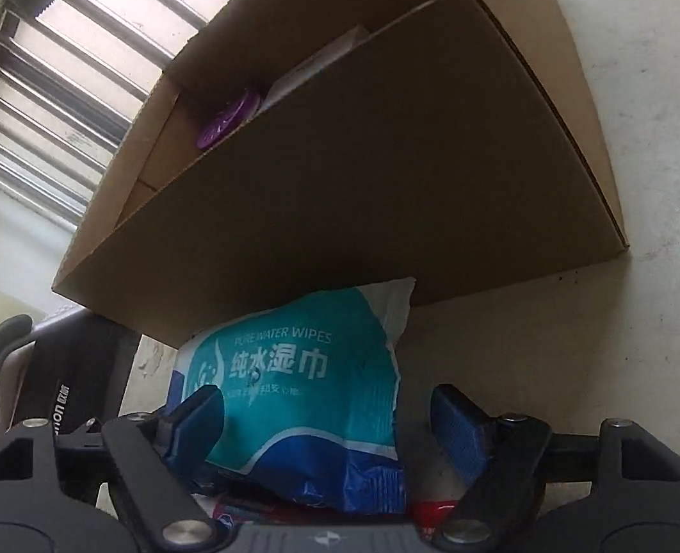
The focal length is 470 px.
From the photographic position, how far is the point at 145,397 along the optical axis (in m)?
0.347

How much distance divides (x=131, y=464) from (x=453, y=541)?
0.178 feet

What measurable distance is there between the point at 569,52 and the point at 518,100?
100 mm

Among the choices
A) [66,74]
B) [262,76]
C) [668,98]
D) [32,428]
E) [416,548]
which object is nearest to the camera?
[416,548]

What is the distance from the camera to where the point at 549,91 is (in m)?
0.107

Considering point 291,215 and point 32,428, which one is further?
point 291,215

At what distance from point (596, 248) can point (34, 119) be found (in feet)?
4.724

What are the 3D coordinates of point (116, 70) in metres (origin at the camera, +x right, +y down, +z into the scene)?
(-0.498, -0.458, 0.894)

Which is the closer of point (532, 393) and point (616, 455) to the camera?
point (616, 455)

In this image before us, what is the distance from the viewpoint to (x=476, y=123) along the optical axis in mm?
115

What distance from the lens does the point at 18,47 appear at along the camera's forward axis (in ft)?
2.845

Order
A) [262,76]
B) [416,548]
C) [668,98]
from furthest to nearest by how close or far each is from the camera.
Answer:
[262,76] → [668,98] → [416,548]

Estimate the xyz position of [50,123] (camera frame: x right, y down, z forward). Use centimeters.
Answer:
(-83.7, -44.4, 112.6)

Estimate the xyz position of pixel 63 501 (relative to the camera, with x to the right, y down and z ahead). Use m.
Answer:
(-0.041, 0.033, 0.055)

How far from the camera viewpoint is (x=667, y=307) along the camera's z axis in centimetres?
12.9

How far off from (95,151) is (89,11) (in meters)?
0.519

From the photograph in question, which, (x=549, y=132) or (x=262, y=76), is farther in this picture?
(x=262, y=76)

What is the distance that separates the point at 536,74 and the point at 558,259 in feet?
0.243

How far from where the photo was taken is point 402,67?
0.345 feet

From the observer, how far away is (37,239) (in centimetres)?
158.8

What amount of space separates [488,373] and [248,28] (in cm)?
31.0

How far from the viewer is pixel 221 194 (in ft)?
0.530

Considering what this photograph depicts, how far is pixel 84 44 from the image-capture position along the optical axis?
0.841 metres
